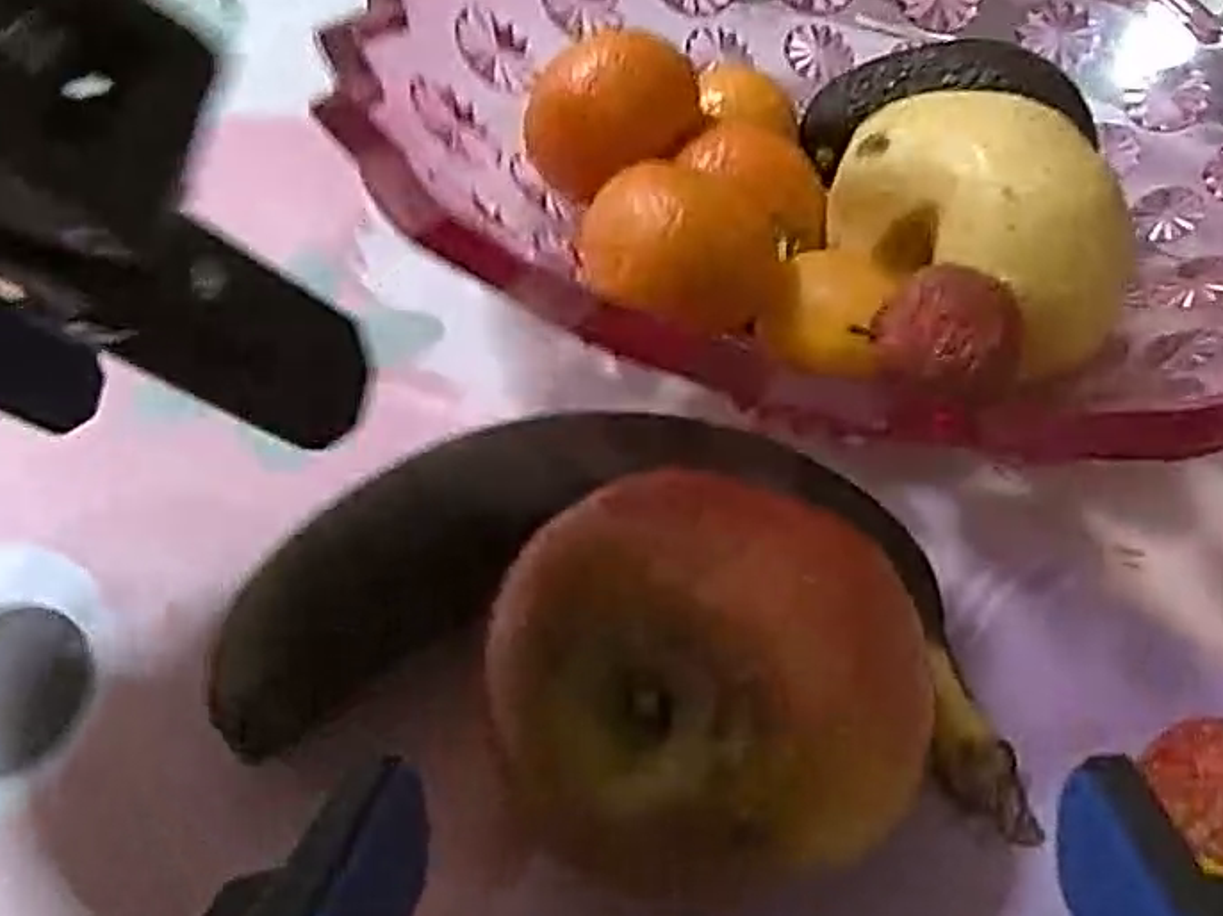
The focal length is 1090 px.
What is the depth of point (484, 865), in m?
0.171
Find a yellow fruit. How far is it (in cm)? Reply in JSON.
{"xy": [1006, 229], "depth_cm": 21.1}
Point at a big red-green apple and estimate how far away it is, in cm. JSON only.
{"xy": [712, 674], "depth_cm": 14.0}
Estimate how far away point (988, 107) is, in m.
0.222
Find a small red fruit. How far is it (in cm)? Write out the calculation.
Position in the image: (952, 327)
Edge pixels: (888, 304), (1018, 362)
Apparent span = √((1018 - 888)² + (362 - 304)²) = 142 px
Physical span ≈ 2.6 cm
Depth = focal length × physical span / apparent span = 1090 × 2.6 / 142 = 20.0 cm
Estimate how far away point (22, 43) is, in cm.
6.5
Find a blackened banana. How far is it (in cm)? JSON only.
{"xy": [364, 594], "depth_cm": 17.9}
